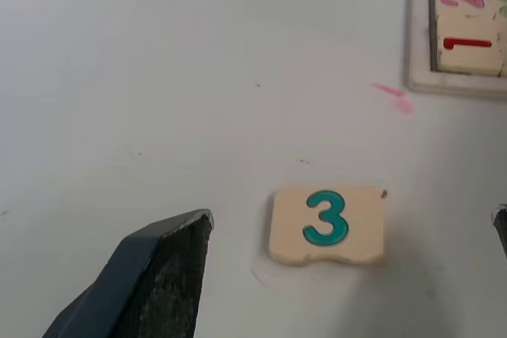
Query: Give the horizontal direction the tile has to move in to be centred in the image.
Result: Left.
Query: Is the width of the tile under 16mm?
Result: No.
